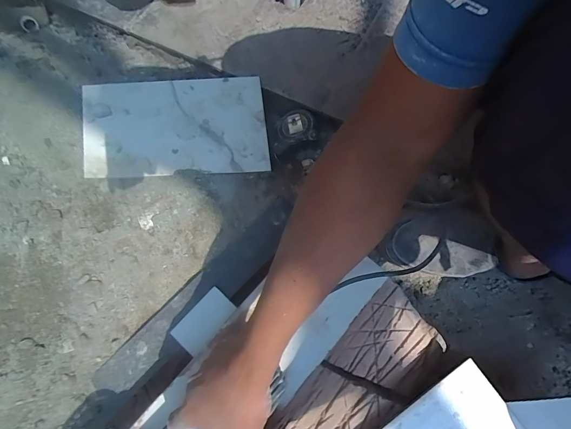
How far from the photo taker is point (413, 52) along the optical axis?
21.9cm

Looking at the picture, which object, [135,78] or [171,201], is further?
[135,78]

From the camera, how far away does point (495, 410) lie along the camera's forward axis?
372 millimetres

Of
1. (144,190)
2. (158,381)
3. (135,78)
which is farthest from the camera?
(135,78)

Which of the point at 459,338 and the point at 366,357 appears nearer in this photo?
the point at 366,357

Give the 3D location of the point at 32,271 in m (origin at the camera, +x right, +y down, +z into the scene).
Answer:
(-0.396, 0.089, 0.526)

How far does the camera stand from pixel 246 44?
0.614m

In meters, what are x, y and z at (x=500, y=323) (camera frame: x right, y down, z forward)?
(0.324, 0.163, 0.506)

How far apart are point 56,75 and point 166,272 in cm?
37.5

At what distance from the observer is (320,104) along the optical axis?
570mm

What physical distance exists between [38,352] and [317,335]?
43.9 cm

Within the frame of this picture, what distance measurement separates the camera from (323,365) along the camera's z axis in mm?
415

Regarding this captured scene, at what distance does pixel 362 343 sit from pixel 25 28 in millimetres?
853

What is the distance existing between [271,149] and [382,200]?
0.319 meters

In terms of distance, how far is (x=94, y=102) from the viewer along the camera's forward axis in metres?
0.546

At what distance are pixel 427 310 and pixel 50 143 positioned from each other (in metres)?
0.650

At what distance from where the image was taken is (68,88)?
0.556m

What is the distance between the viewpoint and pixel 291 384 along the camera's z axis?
1.304ft

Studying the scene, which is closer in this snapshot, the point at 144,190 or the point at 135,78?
the point at 144,190

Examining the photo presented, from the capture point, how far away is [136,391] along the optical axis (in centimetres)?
48.0

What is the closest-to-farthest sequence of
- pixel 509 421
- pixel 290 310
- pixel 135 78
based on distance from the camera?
pixel 290 310
pixel 509 421
pixel 135 78

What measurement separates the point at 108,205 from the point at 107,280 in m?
0.122

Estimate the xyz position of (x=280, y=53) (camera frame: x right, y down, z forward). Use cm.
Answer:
(-0.8, -28.5, 59.7)
